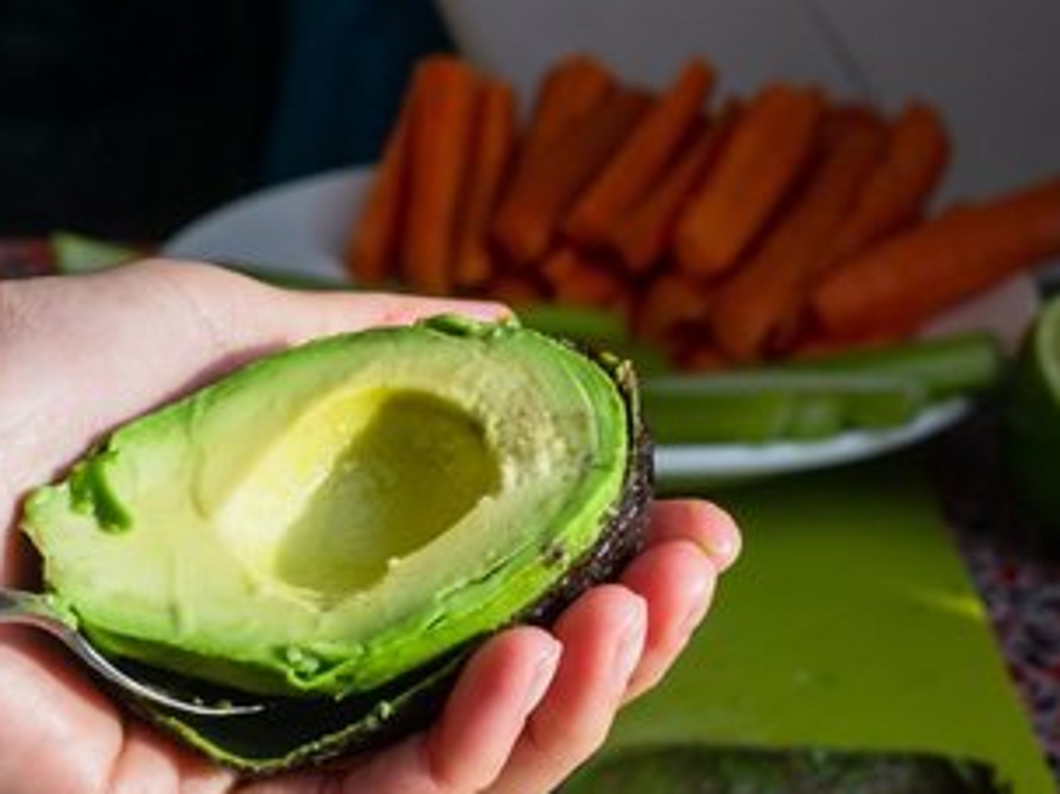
What is the distance between the camera and the white plate at pixel [323, 236]?
1. 1.0 meters
2. 1.4 meters
3. 2.0 meters
2.
What is the distance between the camera and pixel [571, 617]?
1. 0.4 meters
2. 1.5 meters
3. 0.6 meters
4. 1.0 meters
4.
What is the distance between the camera and the carrot stick at pixel [949, 260]?
1. 0.8 meters
2. 1.3 meters
2.
What is the distance between the camera and pixel [764, 403]?
1. 0.8 meters
2. 1.3 meters
2.
What is the distance between the camera and pixel [208, 8]?
1. 3.4 meters
2. 6.5 meters
3. 1.8 meters
3.
